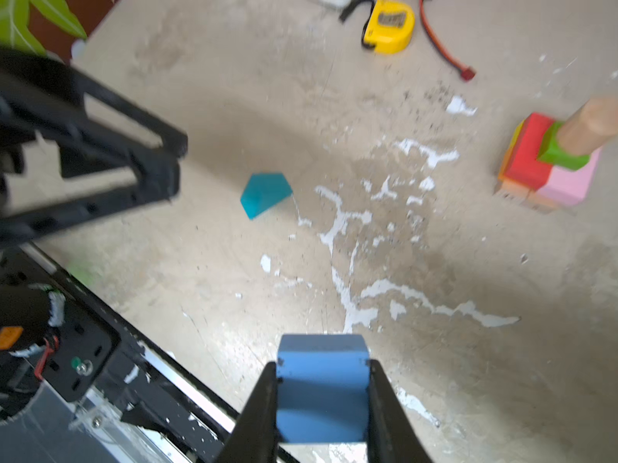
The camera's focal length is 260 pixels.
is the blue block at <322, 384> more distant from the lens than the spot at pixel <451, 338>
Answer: No.
